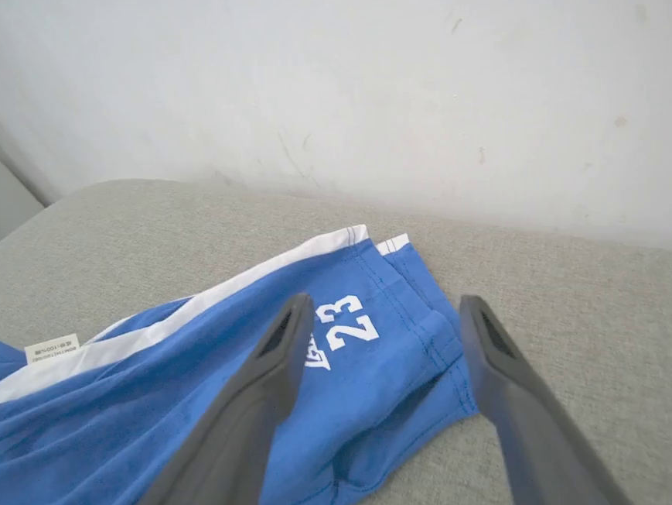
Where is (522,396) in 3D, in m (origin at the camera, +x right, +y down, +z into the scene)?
(0.036, 0.028, 0.070)

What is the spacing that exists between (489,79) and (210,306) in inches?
12.26

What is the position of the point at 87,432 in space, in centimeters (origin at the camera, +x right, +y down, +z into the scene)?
(-12.0, 8.7, 19.6)

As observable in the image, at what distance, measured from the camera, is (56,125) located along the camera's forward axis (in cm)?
76.0

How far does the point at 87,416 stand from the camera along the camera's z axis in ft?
0.678

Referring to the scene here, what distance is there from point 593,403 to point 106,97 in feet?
2.424

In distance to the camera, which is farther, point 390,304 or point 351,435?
point 390,304

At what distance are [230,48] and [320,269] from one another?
1.051ft

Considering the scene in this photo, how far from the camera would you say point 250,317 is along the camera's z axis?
25.2cm

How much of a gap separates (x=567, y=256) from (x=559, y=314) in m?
0.062

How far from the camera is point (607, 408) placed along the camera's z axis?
181mm

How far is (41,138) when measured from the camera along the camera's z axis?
823 millimetres

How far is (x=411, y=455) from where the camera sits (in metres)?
0.187

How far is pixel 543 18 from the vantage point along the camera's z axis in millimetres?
288

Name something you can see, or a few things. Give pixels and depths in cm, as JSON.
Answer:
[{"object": "garment", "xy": [127, 413], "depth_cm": 20.7}]

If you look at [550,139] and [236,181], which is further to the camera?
[236,181]

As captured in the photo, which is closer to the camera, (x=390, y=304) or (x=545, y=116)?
(x=390, y=304)

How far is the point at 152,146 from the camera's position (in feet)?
2.212
